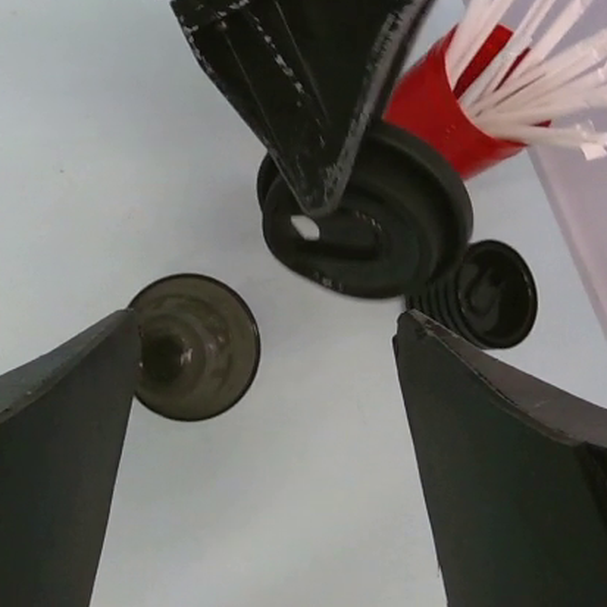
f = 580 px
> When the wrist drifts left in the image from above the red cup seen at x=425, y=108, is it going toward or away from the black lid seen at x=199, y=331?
Toward.
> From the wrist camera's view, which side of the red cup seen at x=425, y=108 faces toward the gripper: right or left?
Left.
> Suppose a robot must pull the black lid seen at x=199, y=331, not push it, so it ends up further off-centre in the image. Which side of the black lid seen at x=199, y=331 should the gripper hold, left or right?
Left.
